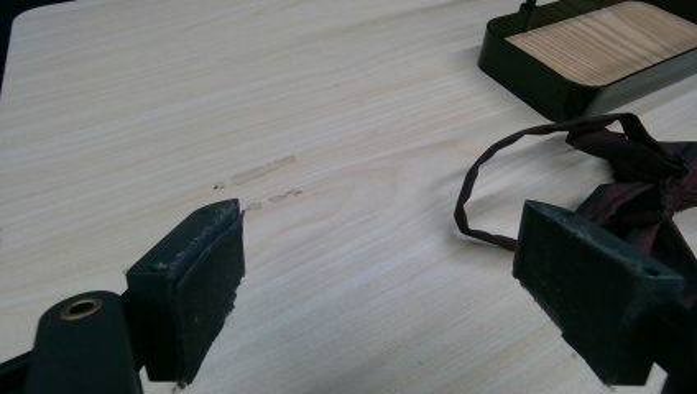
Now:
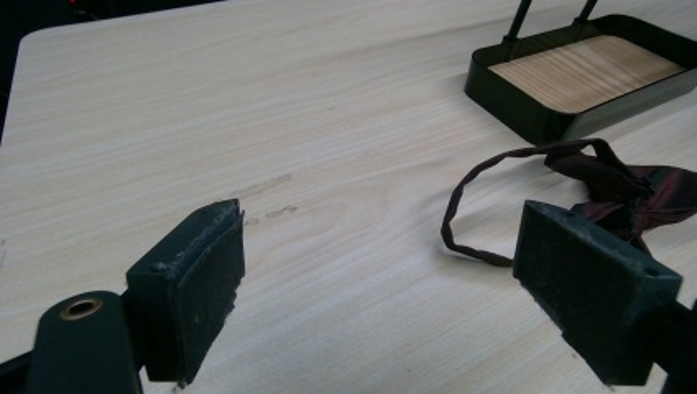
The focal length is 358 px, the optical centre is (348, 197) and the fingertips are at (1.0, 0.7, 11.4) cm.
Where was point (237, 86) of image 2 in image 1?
[237, 63]
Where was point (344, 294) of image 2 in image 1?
[352, 282]
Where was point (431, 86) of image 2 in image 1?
[442, 60]
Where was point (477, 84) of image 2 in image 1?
[492, 57]
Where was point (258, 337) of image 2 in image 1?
[263, 327]
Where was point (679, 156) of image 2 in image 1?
out of view
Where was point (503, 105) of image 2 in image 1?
[521, 79]
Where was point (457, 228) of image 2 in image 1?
[471, 211]
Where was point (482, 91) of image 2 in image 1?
[497, 64]
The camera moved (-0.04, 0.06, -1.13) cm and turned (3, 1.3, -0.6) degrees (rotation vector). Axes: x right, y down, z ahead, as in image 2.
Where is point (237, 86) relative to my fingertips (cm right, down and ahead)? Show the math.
Match in image 1: (237, 63)
Lens distortion: small
Corrected for the turn = (237, 63) rotated by (-3, -1.3, 0.6) degrees = (231, 82)
Disparity in x = 231 - 237 = -6 px, too small to triangulate
Depth by eye ~ 30.1 cm
Right of the camera = (x - centre x) * depth / focal length = (237 - 348) * 30.1 / 358 = -9.3 cm
Down from the camera = (y - centre y) * depth / focal length = (86 - 197) * 30.1 / 358 = -9.3 cm
From the fingertips = (right, down, depth) - fingertips = (-9.3, -9.3, 30.1) - (1.0, 0.7, 11.4) = (-10.3, -10.0, 18.7) cm
Is that point where the fingertips would close? no
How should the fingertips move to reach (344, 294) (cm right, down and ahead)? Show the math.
Match in image 1: (352, 282)
Lens distortion: small
Corrected for the turn = (352, 282) rotated by (-3, -1.3, 0.6) degrees = (343, 302)
Disparity in y = 302 - 294 = 8 px, too small to triangulate
Depth by eye ~ 17.9 cm
Right of the camera = (x - centre x) * depth / focal length = (344 - 348) * 17.9 / 358 = -0.2 cm
Down from the camera = (y - centre y) * depth / focal length = (294 - 197) * 17.9 / 358 = 4.8 cm
From the fingertips = (right, down, depth) - fingertips = (-0.2, 4.8, 17.9) - (1.0, 0.7, 11.4) = (-1.2, 4.1, 6.5) cm
Is that point where the fingertips would close? no
